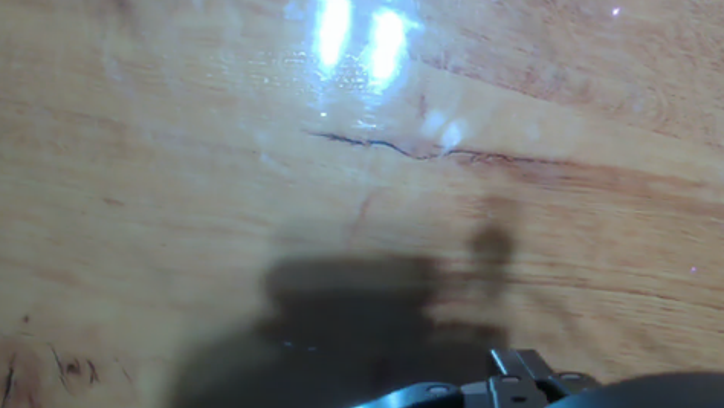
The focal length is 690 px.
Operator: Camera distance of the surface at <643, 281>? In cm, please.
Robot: 43.2 cm
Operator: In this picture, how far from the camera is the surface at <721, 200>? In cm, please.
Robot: 42.9 cm
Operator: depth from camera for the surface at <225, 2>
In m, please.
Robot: 0.406 m
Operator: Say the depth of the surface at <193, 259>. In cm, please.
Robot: 42.0 cm
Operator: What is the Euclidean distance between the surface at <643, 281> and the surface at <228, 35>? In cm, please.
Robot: 29.7 cm
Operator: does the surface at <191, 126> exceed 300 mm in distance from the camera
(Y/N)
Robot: Y
